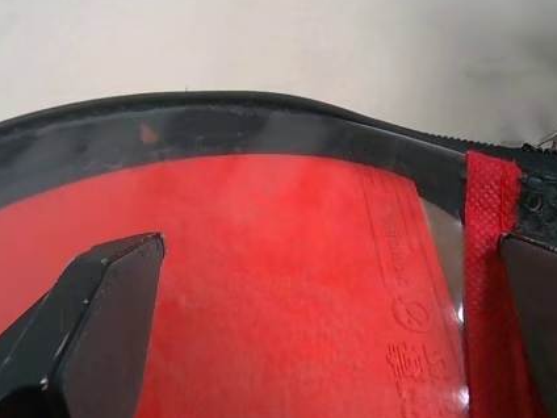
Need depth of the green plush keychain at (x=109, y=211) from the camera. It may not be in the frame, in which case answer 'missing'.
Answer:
missing
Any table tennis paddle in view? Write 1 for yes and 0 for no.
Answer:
1
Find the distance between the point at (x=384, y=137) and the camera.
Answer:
By my estimate, the point at (x=384, y=137) is 13.4cm from the camera.
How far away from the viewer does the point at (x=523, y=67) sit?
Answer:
Along the camera's viewing axis, the point at (x=523, y=67) is 18.3cm out.
